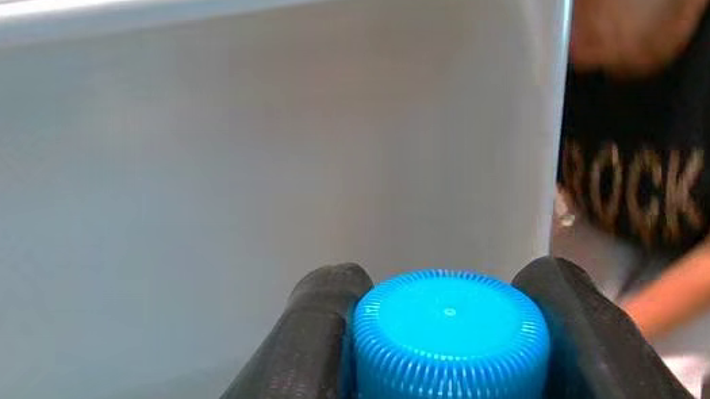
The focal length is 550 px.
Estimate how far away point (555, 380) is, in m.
0.07
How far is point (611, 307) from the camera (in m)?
0.08
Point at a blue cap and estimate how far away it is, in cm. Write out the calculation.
Location: (451, 345)
Opposite edges: (356, 366), (545, 366)
Span in the image = 545 - 356 = 189 px
Actual span ≈ 2.5 cm
Depth = focal length × actual span / span in the image = 550 × 2.5 / 189 = 7.3 cm
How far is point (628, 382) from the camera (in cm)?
6.3
